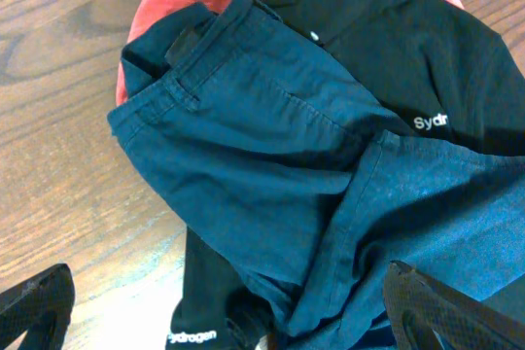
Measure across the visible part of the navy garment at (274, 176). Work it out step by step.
Real span ~ 34.3 cm
Endpoints: (131, 97), (488, 295)
Apparent span = sqrt((488 - 131)**2 + (295 - 97)**2) = 408 px
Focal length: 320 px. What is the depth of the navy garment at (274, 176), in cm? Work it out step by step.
Depth = focal length * real span / apparent span = 320 * 34.3 / 408 = 26.9 cm
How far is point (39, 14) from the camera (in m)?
0.32
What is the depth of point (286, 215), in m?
0.26
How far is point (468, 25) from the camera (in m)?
0.32
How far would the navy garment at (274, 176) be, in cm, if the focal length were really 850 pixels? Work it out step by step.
Depth = focal length * real span / apparent span = 850 * 34.3 / 408 = 71.5 cm
